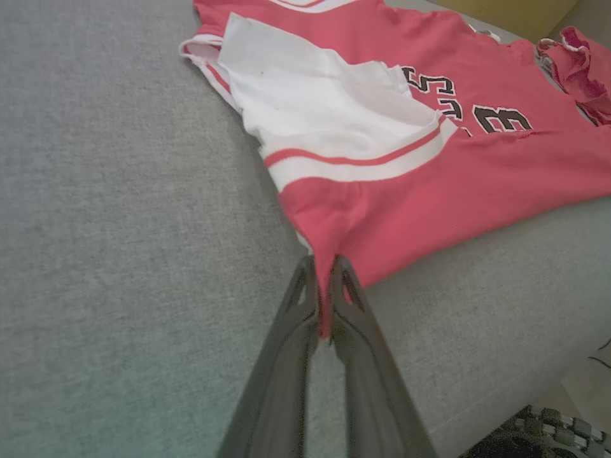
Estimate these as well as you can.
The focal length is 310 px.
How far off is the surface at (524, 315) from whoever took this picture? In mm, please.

186mm.

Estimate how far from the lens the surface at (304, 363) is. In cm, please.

6.7cm.

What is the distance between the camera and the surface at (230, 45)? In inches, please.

6.9in.

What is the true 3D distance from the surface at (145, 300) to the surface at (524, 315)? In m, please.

0.213m.

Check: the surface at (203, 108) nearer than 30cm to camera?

Yes.

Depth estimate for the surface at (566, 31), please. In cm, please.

40.4cm.

